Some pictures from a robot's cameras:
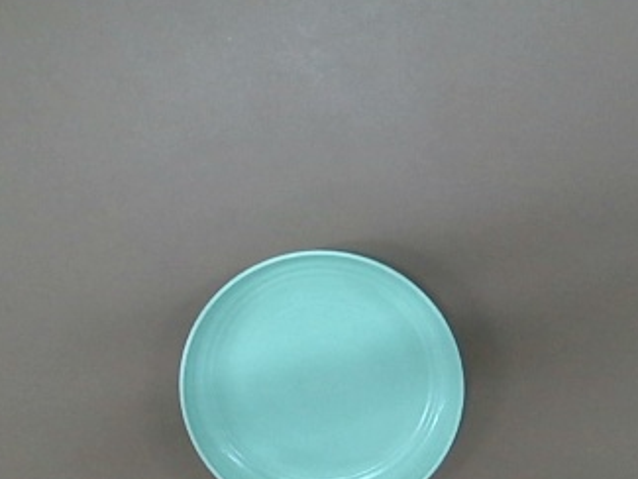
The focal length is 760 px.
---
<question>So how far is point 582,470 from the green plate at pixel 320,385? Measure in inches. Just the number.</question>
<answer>7.9</answer>
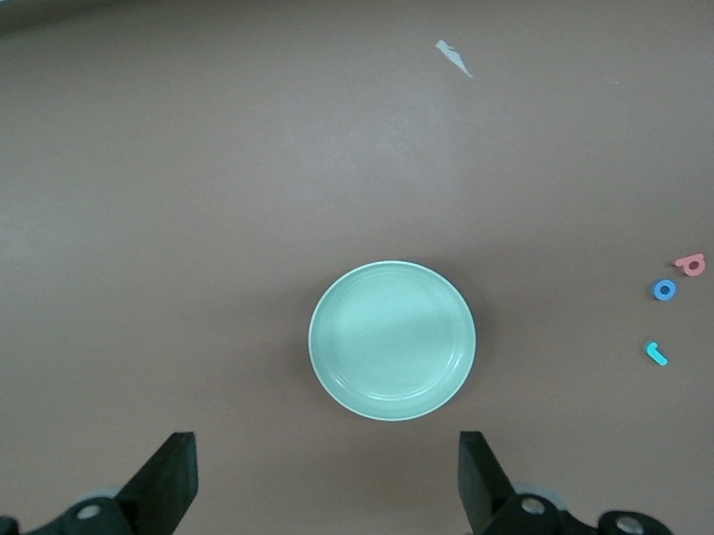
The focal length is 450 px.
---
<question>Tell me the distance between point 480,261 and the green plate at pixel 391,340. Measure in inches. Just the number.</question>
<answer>5.7</answer>
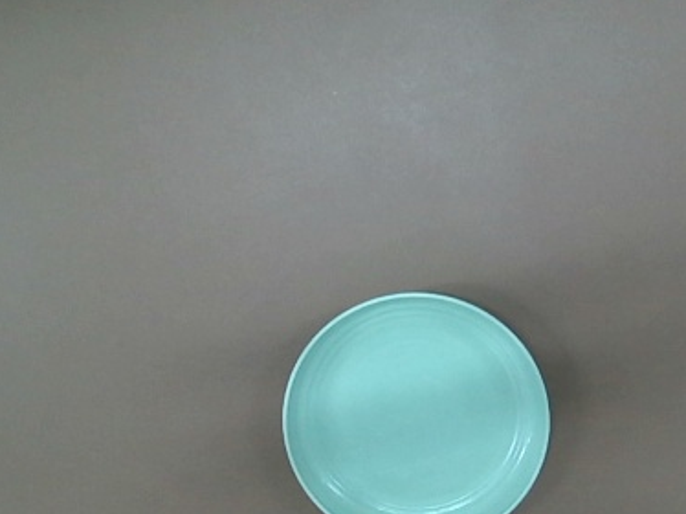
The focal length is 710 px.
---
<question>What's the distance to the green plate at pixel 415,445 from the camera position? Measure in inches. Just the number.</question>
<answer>21.2</answer>
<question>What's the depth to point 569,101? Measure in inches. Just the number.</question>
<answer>20.0</answer>
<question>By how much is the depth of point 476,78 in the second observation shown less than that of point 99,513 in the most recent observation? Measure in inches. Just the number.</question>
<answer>3.0</answer>
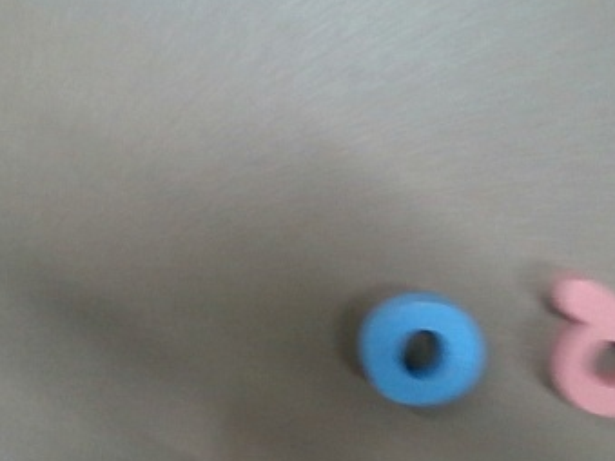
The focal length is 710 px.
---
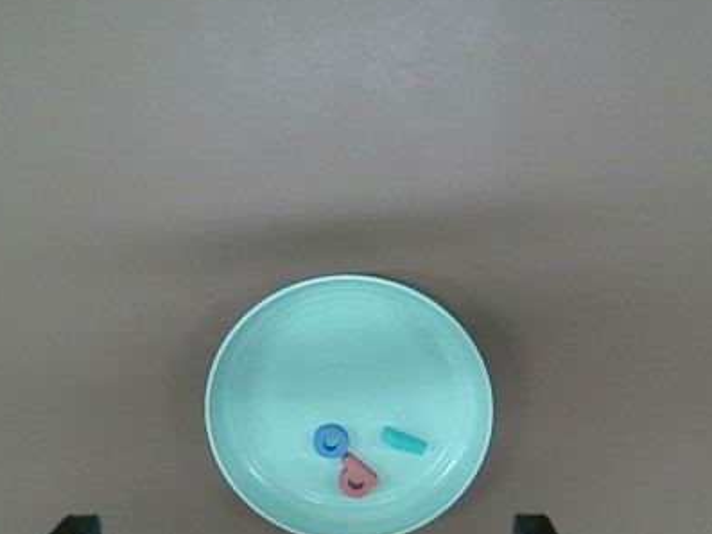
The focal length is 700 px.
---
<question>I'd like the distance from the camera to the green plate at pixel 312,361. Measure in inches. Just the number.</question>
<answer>19.4</answer>
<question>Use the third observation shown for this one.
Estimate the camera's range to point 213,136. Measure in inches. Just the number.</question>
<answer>21.3</answer>
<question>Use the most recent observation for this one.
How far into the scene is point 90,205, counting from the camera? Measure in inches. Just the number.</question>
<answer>18.8</answer>
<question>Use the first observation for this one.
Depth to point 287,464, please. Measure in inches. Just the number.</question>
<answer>21.7</answer>
